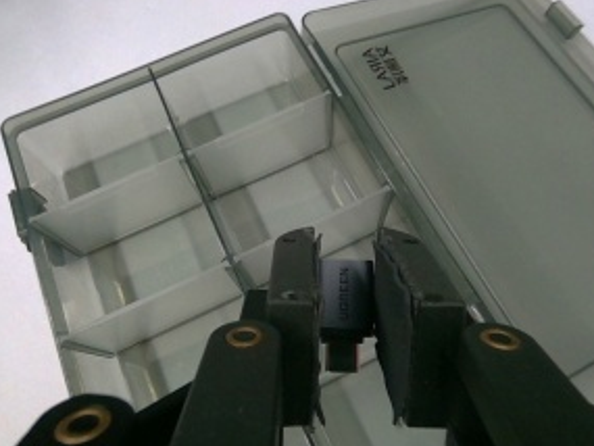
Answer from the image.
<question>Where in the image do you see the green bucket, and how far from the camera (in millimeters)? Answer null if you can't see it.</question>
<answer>null</answer>
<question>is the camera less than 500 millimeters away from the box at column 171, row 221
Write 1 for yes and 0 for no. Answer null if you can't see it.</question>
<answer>1</answer>
